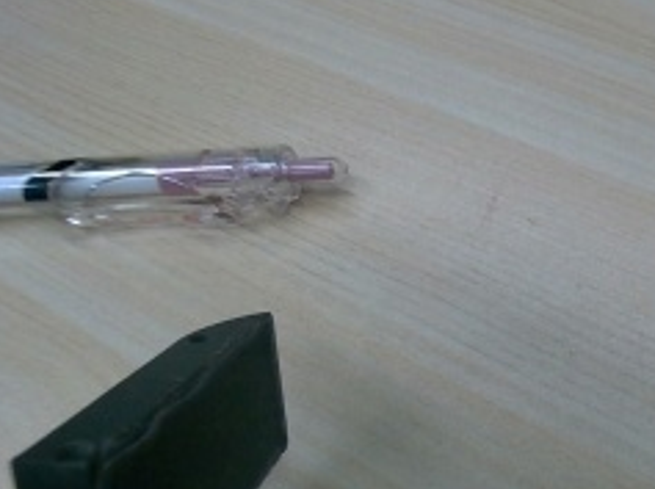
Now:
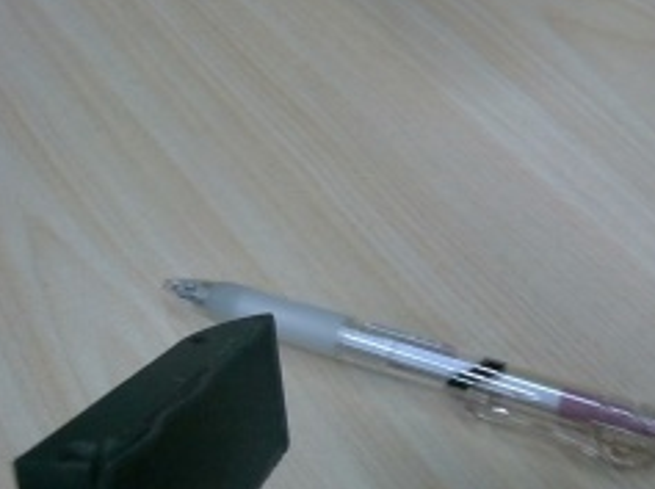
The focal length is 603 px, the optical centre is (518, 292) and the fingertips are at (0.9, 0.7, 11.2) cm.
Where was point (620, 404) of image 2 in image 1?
[223, 159]
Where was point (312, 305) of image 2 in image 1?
out of view
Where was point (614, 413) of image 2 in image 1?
[216, 170]
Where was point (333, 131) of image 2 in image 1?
out of view
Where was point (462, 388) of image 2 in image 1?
[50, 203]
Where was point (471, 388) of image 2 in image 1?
[57, 199]
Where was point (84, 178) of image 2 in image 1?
out of view
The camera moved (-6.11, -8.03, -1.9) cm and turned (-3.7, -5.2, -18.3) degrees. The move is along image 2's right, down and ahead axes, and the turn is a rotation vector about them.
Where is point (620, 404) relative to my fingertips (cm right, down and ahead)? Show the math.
Same point in image 1: (223, 159)
Lens distortion: small
Without the rotation = (223, 159) rotated by (3.7, 5.2, 18.3) degrees = (343, 47)
Parallax in y = 47 - 404 = -357 px
Pixels from centre = 47 - 292 = -245 px
Depth = (focal length * move down - pixels from centre * move ahead) / parallax = (603 * (-8.03) - (-245) * (-1.9)) / (-357) = (-4842.09 - 465.5) / (-357) = -5307.59 / (-357) = 14.9 cm
Right of the camera = (x - centre x) * depth / focal length = (620 - 518) * 14.9 / 603 = 2.5 cm
Down from the camera = (y - centre y) * depth / focal length = (404 - 292) * 14.9 / 603 = 2.8 cm
Offset = (right, down, depth) - fingertips = (2.5, 2.8, 14.9) - (0.9, 0.7, 11.2) = (1.6, 2.1, 3.7) cm
If I closed now, would that point be between the fingertips? no
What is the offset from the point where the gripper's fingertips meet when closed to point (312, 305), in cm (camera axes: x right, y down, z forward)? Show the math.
Same point in image 1: out of view, so can't triangulate
Depth ≈ 16.1 cm
Right of the camera = (x - centre x) * depth / focal length = (312 - 518) * 16.1 / 603 = -5.5 cm
Down from the camera = (y - centre y) * depth / focal length = (305 - 292) * 16.1 / 603 = 0.3 cm
Offset = (right, down, depth) - fingertips = (-5.5, 0.3, 16.1) - (0.9, 0.7, 11.2) = (-6.4, -0.4, 4.9) cm
If I closed now, would that point be between the fingertips? no
